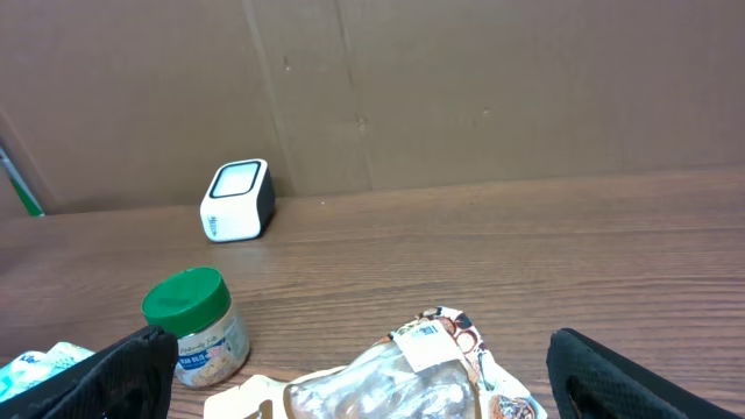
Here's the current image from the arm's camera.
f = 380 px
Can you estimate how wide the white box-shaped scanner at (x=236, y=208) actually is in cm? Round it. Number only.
11

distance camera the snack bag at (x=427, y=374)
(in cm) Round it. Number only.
26

